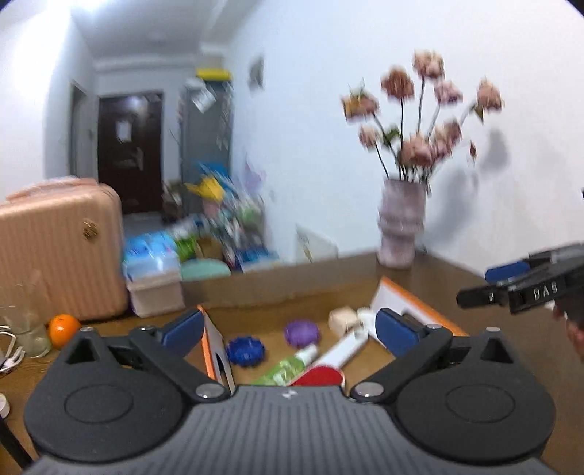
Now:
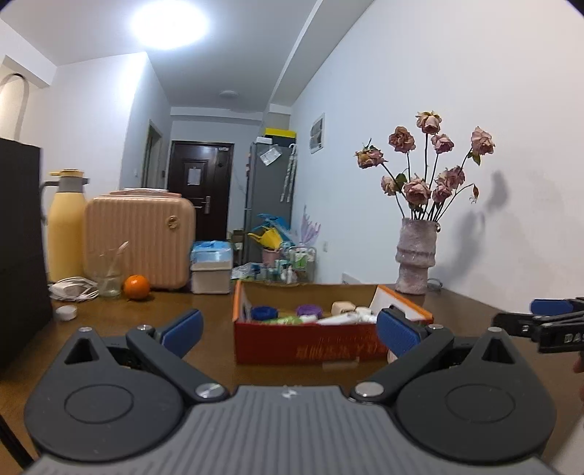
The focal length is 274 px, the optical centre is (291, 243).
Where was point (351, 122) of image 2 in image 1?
[299, 59]
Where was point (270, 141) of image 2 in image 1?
[204, 85]
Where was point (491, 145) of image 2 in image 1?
[501, 104]
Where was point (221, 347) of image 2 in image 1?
hidden
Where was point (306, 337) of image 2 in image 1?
hidden
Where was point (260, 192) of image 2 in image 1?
[196, 140]
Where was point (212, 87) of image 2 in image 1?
[139, 34]
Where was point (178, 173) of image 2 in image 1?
[107, 130]
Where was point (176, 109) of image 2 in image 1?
[101, 63]
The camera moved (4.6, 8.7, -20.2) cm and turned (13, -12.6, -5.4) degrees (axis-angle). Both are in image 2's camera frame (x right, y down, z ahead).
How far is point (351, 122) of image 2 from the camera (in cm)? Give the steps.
Same point in image 1: (299, 59)
Lens distortion: too large to triangulate
Estimated depth ≈ 176.1 cm
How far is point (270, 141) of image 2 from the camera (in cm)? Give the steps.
Same point in image 1: (204, 85)
Lens distortion: too large to triangulate
Estimated depth ≈ 314.9 cm
